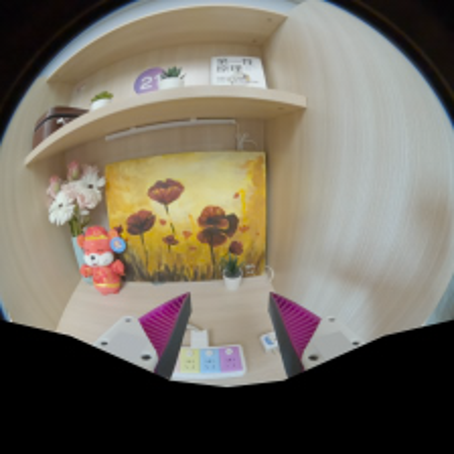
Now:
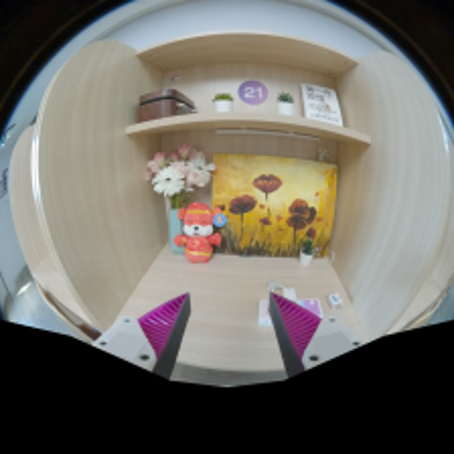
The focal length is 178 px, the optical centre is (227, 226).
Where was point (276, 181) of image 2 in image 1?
[176, 186]
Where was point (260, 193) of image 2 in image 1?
[158, 205]
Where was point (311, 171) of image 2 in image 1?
[224, 165]
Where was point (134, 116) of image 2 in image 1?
[31, 145]
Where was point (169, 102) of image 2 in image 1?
[49, 122]
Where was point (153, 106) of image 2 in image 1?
[40, 130]
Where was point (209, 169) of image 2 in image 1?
[98, 185]
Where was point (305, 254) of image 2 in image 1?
[229, 277]
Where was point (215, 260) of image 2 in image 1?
[127, 289]
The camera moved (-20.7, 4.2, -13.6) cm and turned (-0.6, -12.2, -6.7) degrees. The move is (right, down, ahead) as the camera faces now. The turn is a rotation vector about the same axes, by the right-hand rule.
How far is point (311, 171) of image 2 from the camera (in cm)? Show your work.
Match in image 1: (224, 165)
Lens distortion: too large to triangulate
Estimated depth ≈ 60.0 cm
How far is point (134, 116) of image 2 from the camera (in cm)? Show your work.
Match in image 1: (31, 145)
Lens distortion: too large to triangulate
Estimated depth ≈ 44.2 cm
